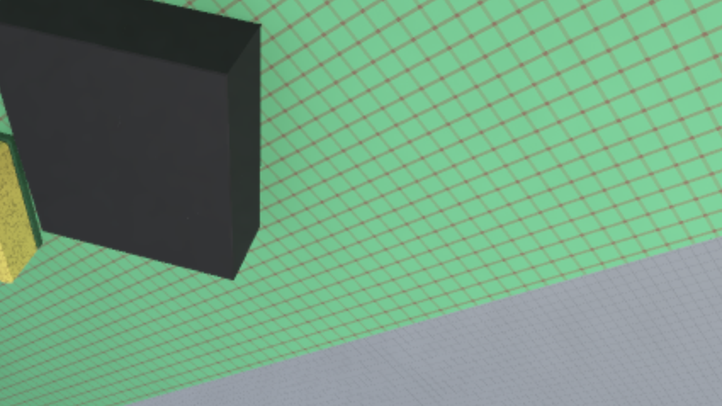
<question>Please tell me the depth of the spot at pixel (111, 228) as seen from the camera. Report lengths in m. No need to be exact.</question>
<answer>about 0.38 m</answer>
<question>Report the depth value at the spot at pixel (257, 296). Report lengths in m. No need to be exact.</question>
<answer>about 0.47 m</answer>
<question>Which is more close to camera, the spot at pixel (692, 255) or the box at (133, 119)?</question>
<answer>the box at (133, 119)</answer>
